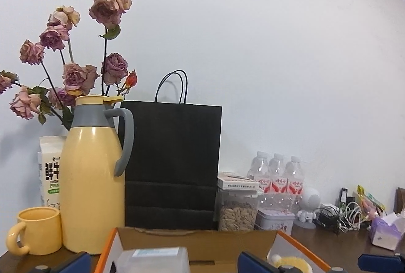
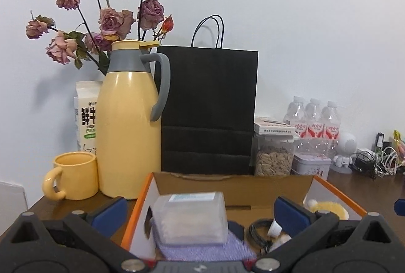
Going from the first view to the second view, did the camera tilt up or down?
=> down
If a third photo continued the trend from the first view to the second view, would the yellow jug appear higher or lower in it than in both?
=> higher
